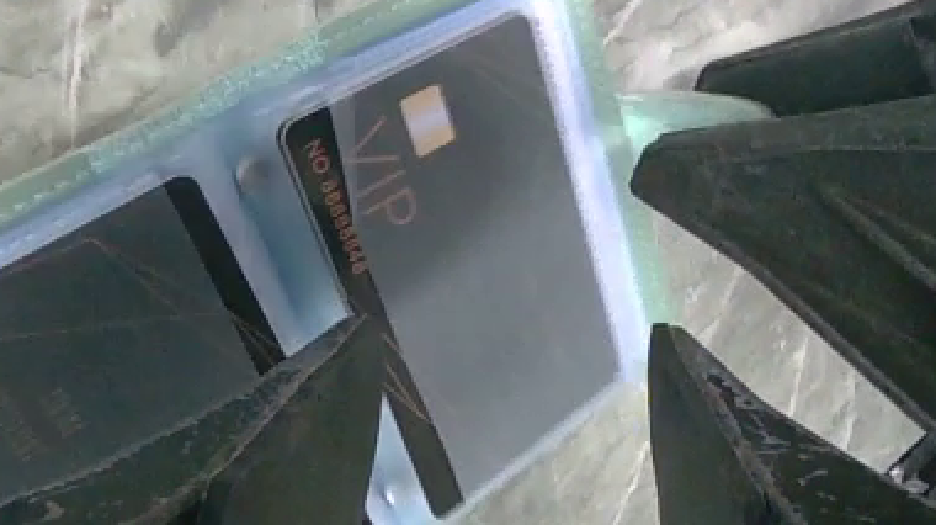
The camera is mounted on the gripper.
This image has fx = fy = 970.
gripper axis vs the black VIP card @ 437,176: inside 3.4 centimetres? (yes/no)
yes
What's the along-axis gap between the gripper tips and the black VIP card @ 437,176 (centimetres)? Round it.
4
